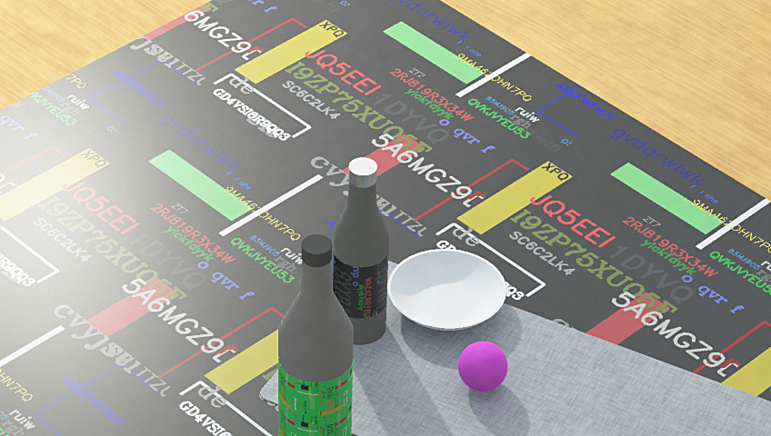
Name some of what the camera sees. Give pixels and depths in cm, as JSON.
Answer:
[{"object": "ball", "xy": [483, 366], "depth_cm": 272.6}]

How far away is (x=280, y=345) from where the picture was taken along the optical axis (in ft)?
8.379

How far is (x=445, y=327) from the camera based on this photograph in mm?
2799

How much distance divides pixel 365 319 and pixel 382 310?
0.072 feet

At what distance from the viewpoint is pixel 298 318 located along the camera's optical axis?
2525 mm

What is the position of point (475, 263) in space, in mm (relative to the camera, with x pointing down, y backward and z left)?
(52, -2891, -102)

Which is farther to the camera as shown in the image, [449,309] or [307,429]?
[449,309]

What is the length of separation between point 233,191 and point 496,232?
318 millimetres

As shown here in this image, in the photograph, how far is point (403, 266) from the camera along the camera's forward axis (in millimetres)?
2878

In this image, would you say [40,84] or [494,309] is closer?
[494,309]

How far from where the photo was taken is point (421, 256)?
2.892 meters

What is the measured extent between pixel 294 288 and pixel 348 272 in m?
0.153

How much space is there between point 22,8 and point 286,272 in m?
1.627

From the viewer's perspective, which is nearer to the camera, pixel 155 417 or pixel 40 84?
pixel 155 417

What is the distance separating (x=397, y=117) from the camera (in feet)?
10.269

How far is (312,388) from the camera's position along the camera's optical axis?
2.559 metres

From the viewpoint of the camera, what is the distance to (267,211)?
117.62 inches

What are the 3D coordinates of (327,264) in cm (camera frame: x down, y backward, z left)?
(4.6, -249.0, 5.7)
